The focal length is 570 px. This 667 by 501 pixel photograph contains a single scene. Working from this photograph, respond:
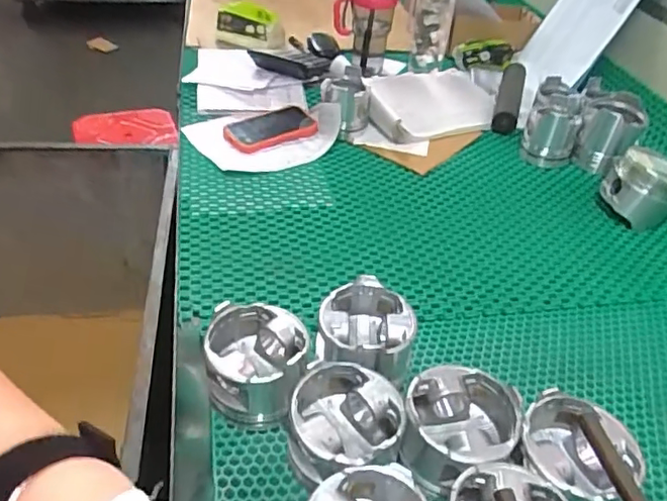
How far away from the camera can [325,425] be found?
0.50m

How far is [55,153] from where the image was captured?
123.2 cm

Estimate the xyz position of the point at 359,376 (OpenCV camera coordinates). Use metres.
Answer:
(0.025, 0.120, 0.548)

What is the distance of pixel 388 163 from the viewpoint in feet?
3.23

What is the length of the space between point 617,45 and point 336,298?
94.7cm

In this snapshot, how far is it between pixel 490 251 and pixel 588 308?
5.87 inches

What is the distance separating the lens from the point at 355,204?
89.1 cm

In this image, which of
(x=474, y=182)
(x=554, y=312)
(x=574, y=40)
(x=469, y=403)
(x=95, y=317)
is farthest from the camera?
(x=95, y=317)

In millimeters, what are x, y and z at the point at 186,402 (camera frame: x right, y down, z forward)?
(-153, 159, 600)

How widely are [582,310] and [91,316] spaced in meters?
1.22

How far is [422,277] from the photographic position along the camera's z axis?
77.2 cm

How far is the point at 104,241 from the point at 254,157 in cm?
59.5

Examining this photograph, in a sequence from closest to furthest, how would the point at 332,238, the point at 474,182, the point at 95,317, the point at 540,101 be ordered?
the point at 332,238, the point at 474,182, the point at 540,101, the point at 95,317

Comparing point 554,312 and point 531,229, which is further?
point 531,229

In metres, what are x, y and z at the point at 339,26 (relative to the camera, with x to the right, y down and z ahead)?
(0.012, -0.480, 1.232)

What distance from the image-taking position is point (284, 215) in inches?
34.19

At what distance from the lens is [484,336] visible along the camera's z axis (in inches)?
27.73

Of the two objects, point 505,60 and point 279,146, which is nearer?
point 279,146

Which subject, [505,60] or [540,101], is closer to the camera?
[540,101]

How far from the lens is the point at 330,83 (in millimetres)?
1015

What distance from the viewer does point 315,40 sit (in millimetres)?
1355

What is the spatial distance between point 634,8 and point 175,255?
3.354 feet

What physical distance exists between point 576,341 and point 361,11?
812 millimetres
